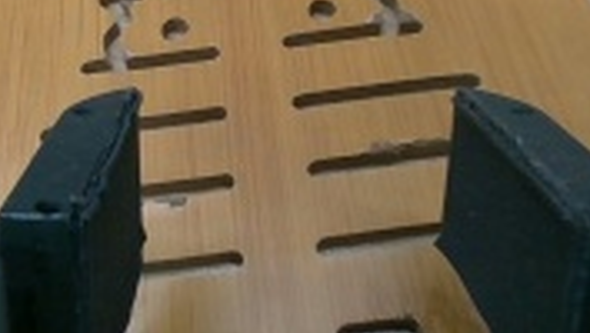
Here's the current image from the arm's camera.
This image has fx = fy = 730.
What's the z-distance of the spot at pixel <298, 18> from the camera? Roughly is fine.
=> Roughly 6 inches.
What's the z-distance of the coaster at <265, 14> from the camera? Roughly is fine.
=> Roughly 6 inches.
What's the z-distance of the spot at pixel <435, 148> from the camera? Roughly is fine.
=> Roughly 5 inches.
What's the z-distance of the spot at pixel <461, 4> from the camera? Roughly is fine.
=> Roughly 6 inches.
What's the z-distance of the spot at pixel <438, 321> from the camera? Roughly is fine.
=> Roughly 5 inches.
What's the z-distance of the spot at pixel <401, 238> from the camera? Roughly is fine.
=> Roughly 5 inches.
